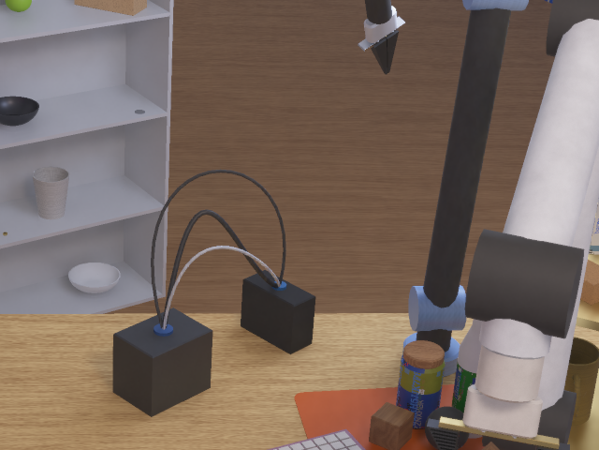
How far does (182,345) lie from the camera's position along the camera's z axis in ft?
7.185

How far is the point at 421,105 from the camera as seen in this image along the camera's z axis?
16.814 feet

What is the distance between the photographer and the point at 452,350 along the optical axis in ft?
7.755

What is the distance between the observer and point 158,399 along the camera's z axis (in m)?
2.195

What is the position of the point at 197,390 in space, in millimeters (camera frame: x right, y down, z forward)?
(-158, 255, 2256)

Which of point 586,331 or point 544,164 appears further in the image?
point 586,331

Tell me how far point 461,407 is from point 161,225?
5.485ft

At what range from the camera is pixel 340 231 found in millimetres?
4215

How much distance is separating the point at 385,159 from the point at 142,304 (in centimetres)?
121.3

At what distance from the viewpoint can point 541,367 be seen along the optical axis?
155.1 cm

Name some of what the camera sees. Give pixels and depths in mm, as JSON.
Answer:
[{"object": "cube", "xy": [391, 427], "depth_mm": 2142}]

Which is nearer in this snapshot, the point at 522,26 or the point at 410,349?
the point at 410,349

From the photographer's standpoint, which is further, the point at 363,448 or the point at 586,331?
the point at 586,331

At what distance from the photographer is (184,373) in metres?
2.219

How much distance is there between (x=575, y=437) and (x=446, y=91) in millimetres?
3167

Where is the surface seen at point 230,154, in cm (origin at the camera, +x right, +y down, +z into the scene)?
(-21.9, -22.5, 464.7)

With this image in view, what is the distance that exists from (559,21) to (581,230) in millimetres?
268

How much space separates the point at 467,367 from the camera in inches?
84.83
